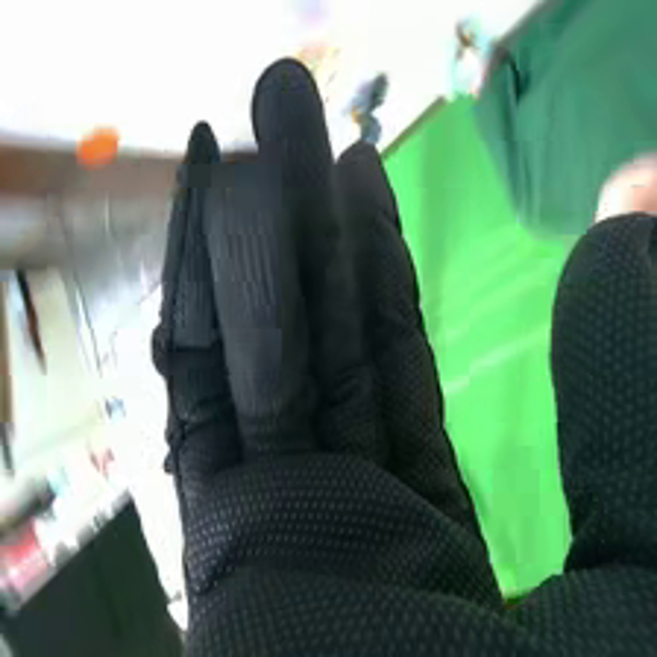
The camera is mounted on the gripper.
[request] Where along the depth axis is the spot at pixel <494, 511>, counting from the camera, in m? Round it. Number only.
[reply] 1.32
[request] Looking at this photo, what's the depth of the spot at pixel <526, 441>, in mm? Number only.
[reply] 1253
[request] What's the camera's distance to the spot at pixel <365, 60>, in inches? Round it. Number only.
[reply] 8
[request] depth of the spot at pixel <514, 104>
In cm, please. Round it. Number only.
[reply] 75
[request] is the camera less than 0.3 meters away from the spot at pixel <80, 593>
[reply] no
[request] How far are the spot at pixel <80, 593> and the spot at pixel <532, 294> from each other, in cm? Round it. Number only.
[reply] 136
